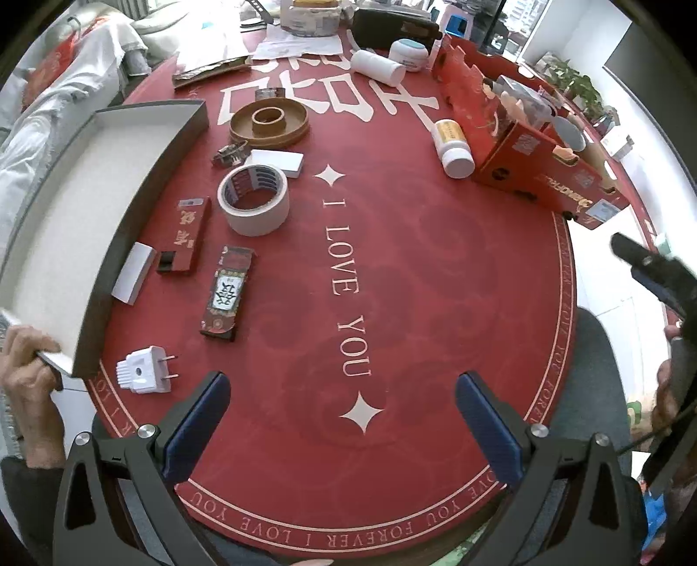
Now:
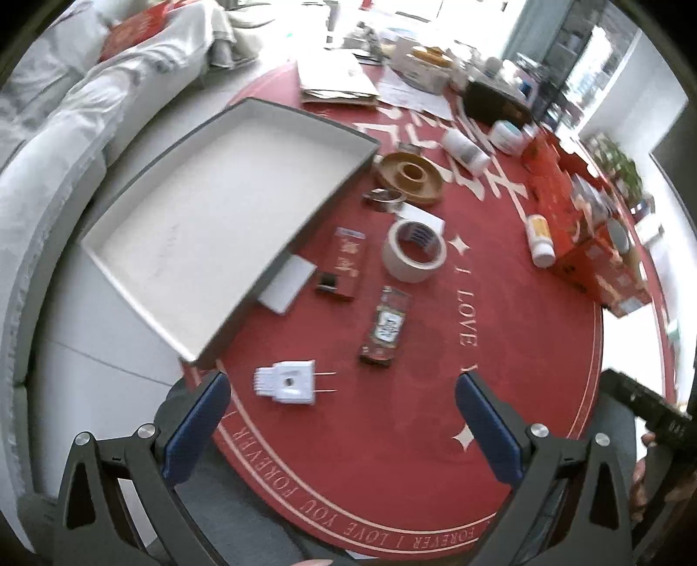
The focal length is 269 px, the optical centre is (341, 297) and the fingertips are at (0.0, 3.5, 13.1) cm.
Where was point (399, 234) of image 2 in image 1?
[236, 186]
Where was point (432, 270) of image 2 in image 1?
[269, 213]
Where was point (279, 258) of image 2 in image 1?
[112, 253]
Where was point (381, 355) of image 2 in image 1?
[220, 327]
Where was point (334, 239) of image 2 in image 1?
[177, 214]
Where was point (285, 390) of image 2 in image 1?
[137, 380]
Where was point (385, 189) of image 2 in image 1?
[233, 144]
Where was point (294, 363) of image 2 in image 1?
[140, 352]
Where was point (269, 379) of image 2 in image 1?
[127, 372]
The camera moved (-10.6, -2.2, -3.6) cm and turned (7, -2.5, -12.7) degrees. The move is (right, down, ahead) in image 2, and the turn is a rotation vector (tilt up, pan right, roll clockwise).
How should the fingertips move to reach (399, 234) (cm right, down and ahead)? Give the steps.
In image 1: (236, 186)
Lens distortion: large, but it has little effect on this depth
With the camera's turn undone = (236, 186) rotated by (-7, 2.5, 12.7) degrees = (275, 206)
Parallax in x = 275 − 399 = -124 px
Pixels from centre = 275 − 341 = -66 px
Depth = (focal length × move right − pixels from centre × move ahead) / parallax = (269 × (-10.6) − (-66) × (-3.6)) / (-124) = (-2851.4 − 237.6) / (-124) = -3089 / (-124) = 24.9 cm
Right of the camera ≈ 5.6 cm
Down from the camera ≈ -6.1 cm
From the fingertips = (right, down, depth) − fingertips = (5.6, -6.1, 24.9) − (0.0, 3.5, 13.1) = (5.6, -9.6, 11.8) cm
Would closing now pinch that exact spot? no
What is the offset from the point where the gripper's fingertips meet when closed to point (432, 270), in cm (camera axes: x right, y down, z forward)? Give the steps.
In image 1: (269, 213)
Lens distortion: small
With the camera's turn undone = (269, 213) rotated by (-7, 2.5, 12.7) degrees = (299, 236)
Parallax in x = 299 − 432 = -133 px
Pixels from centre = 299 − 341 = -42 px
Depth = (focal length × move right − pixels from centre × move ahead) / parallax = (269 × (-10.6) − (-42) × (-3.6)) / (-133) = (-2851.4 − 151.2) / (-133) = -3002.6 / (-133) = 22.6 cm
Right of the camera ≈ 8.0 cm
Down from the camera ≈ -2.4 cm
From the fingertips = (right, down, depth) − fingertips = (8.0, -2.4, 22.6) − (0.0, 3.5, 13.1) = (8.0, -5.9, 9.5) cm
Would closing now pinch that exact spot? no
